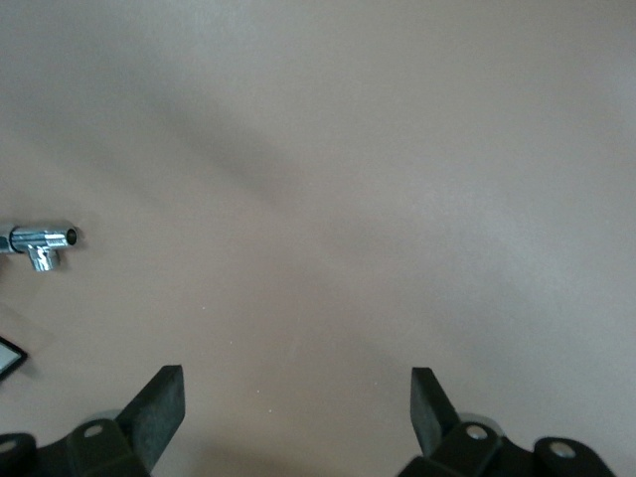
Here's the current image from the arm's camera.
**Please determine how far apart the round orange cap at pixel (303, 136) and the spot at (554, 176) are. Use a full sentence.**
There isn't a round orange cap in this view.

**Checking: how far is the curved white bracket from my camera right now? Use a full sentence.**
I don't see any curved white bracket in this image.

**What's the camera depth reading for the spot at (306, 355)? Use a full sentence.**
Measured from the camera, the spot at (306, 355) is 36.9 cm away.

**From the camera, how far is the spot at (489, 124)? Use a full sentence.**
Seen from the camera, the spot at (489, 124) lies at a depth of 30.8 cm.

